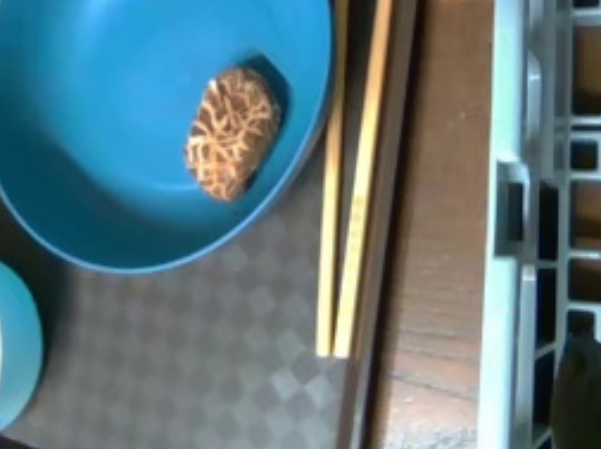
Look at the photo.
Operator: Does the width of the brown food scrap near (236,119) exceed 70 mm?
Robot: No.
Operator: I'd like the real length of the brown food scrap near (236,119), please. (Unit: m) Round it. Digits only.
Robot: 0.06
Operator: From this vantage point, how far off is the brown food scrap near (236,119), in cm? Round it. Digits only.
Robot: 37
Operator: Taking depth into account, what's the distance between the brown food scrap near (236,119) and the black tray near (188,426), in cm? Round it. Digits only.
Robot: 15
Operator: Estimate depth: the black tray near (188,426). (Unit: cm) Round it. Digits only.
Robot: 38
